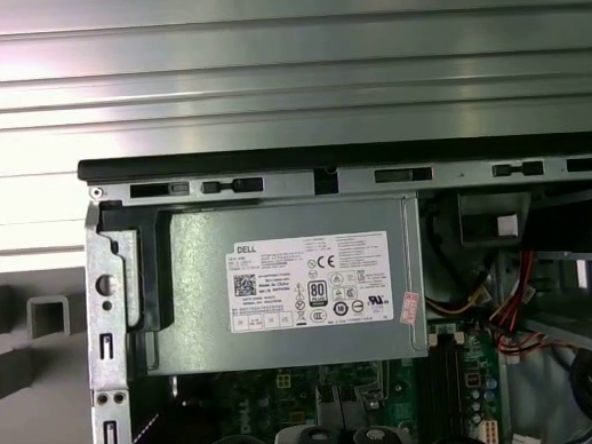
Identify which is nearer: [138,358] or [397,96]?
[138,358]

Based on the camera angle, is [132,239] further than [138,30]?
No

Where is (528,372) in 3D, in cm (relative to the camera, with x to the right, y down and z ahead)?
(19.2, 12.4, 36.1)

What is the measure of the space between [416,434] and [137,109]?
347mm

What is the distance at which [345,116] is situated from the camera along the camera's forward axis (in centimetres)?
38.1

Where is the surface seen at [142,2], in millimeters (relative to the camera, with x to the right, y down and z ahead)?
(-130, -186, 389)

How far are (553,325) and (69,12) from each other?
1.476 feet

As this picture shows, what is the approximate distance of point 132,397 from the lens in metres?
0.203

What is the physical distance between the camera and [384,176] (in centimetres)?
20.9

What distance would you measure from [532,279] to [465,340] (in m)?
0.073

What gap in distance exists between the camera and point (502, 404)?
1.162 feet

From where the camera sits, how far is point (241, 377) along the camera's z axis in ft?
1.146

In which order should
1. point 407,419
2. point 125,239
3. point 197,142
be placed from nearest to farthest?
point 125,239
point 407,419
point 197,142

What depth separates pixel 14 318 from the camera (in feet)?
1.209

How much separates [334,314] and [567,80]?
1.050 ft

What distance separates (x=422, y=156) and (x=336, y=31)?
222 millimetres

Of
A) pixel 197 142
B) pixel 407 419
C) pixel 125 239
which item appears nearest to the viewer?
pixel 125 239

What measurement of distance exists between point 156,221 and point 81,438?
255 mm

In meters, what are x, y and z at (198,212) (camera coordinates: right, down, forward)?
(-0.046, -0.005, 0.217)

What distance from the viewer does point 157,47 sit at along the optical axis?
38.7cm

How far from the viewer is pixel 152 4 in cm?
38.9

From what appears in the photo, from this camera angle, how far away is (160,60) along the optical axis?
1.266 feet
